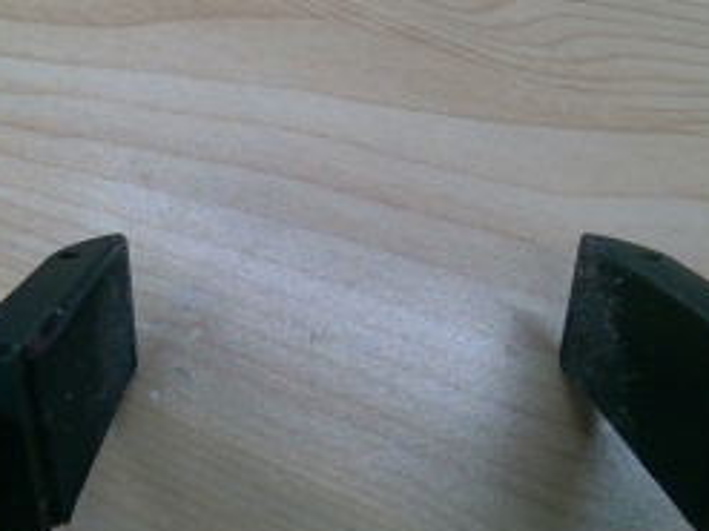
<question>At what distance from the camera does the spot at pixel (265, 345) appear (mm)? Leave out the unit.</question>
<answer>144</answer>
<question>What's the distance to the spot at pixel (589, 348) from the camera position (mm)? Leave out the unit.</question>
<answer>109</answer>
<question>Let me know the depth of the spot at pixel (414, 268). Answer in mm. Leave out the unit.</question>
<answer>154</answer>
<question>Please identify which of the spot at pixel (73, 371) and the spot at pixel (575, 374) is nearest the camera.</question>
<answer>spot at pixel (73, 371)</answer>
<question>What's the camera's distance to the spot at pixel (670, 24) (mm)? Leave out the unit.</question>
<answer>189</answer>
